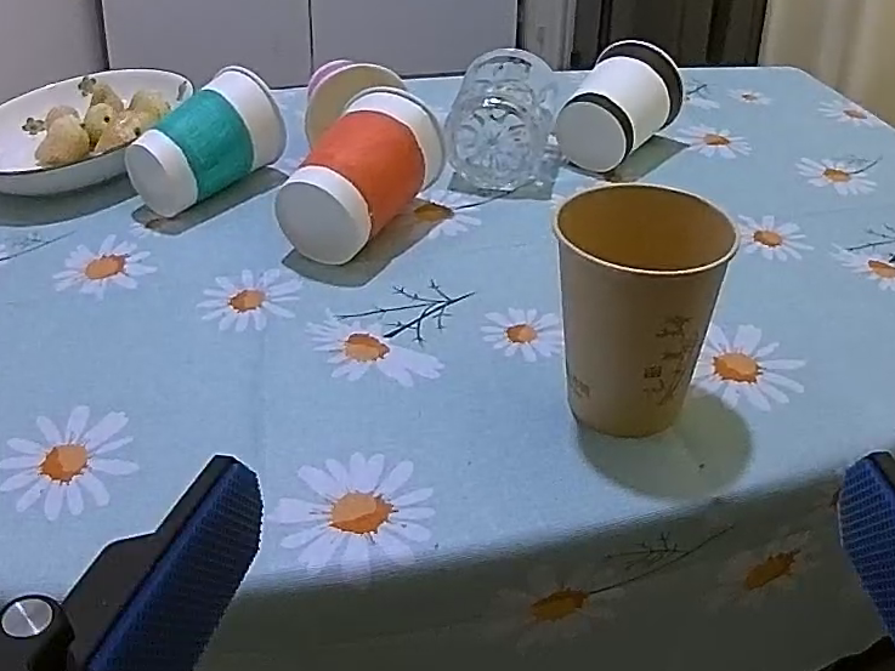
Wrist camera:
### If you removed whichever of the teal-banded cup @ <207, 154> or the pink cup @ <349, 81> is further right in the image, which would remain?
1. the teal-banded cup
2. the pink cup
1.

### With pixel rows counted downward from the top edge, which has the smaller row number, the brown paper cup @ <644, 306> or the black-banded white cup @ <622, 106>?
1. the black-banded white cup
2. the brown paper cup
1.

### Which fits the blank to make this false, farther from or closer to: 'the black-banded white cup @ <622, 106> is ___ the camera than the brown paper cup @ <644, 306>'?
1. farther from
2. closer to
2.

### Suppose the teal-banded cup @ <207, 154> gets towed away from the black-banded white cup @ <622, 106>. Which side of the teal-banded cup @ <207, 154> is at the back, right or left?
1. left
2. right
2.

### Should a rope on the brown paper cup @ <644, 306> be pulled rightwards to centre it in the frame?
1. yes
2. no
2.

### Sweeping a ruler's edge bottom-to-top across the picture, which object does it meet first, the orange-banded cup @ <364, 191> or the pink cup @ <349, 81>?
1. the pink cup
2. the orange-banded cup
2.

